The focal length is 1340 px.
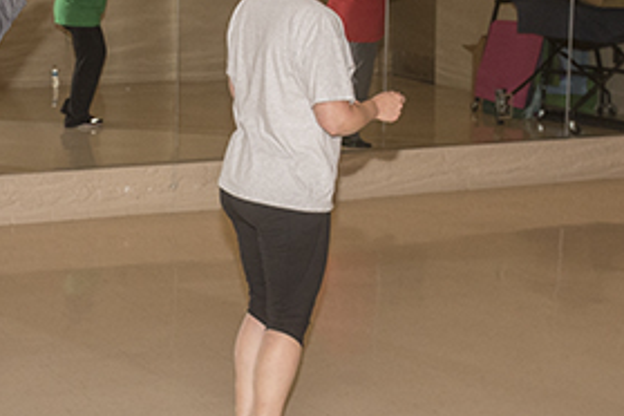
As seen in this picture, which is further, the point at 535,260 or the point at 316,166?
the point at 535,260

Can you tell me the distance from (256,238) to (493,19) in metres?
5.50

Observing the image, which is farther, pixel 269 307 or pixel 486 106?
pixel 486 106

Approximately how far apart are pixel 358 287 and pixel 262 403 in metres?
2.29

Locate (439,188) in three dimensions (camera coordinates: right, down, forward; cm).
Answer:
(75, -12, 805)

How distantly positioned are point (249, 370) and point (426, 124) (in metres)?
4.50

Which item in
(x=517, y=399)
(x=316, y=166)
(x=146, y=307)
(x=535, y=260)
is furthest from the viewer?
(x=535, y=260)

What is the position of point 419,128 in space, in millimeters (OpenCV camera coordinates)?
(638, -476, 8104)

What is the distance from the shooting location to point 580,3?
8.93 meters

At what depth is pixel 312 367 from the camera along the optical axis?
478cm

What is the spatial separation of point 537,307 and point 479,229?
56.9 inches

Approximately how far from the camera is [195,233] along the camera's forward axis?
682 cm

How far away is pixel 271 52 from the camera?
11.2ft

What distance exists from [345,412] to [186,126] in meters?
3.46

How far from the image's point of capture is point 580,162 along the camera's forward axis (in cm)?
851

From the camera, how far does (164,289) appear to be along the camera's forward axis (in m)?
5.78

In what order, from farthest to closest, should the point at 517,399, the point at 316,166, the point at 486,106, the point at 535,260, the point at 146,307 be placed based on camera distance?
1. the point at 486,106
2. the point at 535,260
3. the point at 146,307
4. the point at 517,399
5. the point at 316,166

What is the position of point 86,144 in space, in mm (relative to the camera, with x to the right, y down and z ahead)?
(-1230, -345, 7246)

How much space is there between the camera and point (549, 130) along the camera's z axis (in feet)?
28.4

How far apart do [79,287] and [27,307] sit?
364 mm

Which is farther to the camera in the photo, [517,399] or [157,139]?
[157,139]

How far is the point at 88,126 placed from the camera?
7.33 metres

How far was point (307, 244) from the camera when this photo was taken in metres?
3.52
